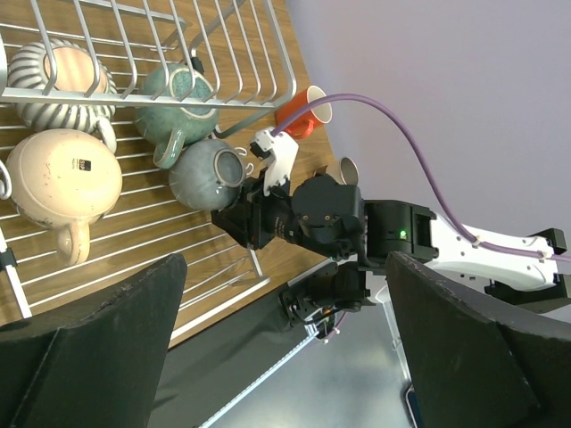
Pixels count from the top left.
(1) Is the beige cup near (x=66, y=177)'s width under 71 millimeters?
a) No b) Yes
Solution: a) No
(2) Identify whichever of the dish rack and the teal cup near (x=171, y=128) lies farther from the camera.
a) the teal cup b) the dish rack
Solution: b) the dish rack
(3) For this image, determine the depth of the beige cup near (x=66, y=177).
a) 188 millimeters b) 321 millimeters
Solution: b) 321 millimeters
